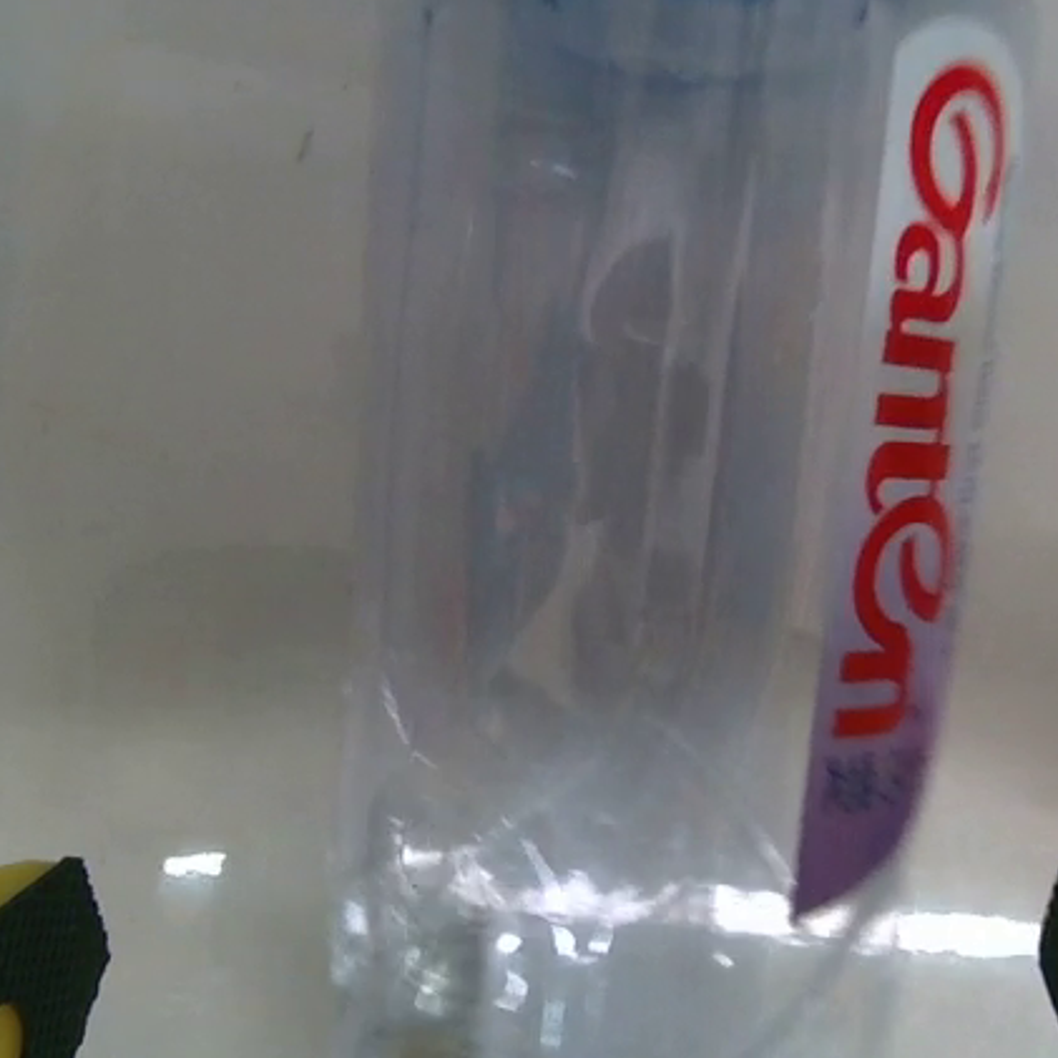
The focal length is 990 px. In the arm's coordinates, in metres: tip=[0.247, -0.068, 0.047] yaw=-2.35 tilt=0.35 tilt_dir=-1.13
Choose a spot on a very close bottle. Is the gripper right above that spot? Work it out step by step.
Very close bottle: at (694, 177)
Spot straight below the gripper: (535, 793)
Gap right in the image ≈ 0.020 m
Gap up in the image ≈ 0.074 m
Image right, in the arm's axes = (cos(yaw), sin(yaw)) = (cos(-2.35), sin(-2.35)) = (-0.703, -0.711)
Image up, in the arm's axes = (-sin(yaw), cos(yaw)) = (0.711, -0.703)
Move = gap right × image right + gap up × image up = 0.020 × (-0.703, -0.711) + 0.074 × (0.711, -0.703) = (0.039, -0.066) m
Goal = tip + move = (0.247, -0.068) + (0.039, -0.066) = (0.286, -0.134) m
Distance to move = √(0.039² + (-0.066)²) = 0.077 m
Lined up (within 0.02 m)? 0.077 ≥ 0.02, so no
